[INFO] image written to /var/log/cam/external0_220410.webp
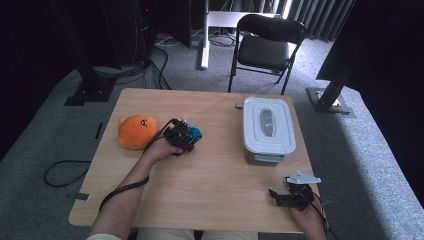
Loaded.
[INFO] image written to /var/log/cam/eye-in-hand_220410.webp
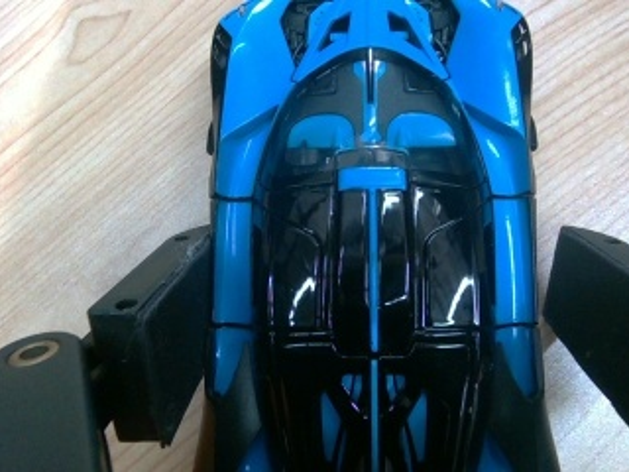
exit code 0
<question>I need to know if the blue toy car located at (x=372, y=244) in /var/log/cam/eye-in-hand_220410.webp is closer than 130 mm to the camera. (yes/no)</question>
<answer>yes</answer>
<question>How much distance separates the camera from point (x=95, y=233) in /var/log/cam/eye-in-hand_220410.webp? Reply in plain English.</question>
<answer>I'd say 114 mm.</answer>
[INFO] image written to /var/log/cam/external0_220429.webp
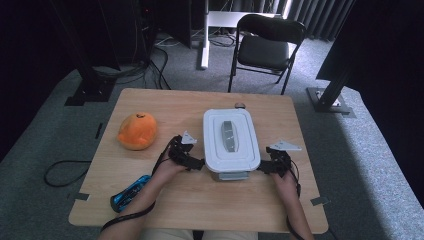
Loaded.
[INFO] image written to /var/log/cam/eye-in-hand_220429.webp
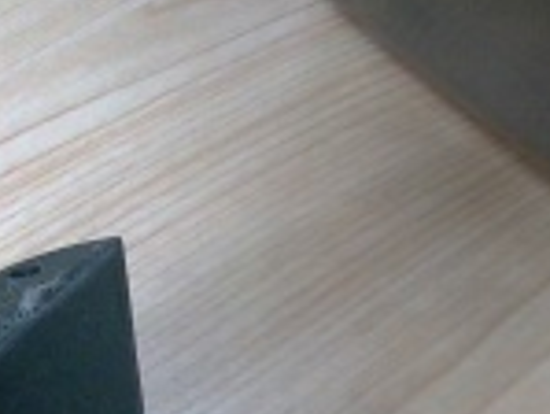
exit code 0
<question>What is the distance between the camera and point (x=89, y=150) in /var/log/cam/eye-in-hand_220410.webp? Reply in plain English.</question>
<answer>Roughly 118 mm from the viewpoint.</answer>
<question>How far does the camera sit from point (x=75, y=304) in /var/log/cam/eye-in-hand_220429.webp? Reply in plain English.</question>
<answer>Point (x=75, y=304) in /var/log/cam/eye-in-hand_220429.webp sits about 82 mm away.</answer>
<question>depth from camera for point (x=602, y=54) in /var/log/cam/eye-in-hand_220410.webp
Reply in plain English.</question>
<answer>Depth: 105 mm.</answer>
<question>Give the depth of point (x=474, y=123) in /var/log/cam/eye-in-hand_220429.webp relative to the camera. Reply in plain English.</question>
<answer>It's roughly 154 mm from the lens.</answer>
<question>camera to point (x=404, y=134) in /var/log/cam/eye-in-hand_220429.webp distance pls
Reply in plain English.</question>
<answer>155 mm from the camera.</answer>
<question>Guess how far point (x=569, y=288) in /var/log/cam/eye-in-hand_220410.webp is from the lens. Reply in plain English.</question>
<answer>That's 79 mm.</answer>
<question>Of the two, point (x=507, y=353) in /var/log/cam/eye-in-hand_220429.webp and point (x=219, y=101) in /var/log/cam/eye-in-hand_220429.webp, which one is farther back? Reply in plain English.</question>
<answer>Point (x=219, y=101) in /var/log/cam/eye-in-hand_220429.webp, by depth.</answer>
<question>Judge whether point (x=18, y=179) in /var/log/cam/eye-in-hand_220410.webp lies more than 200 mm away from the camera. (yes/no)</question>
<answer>no</answer>
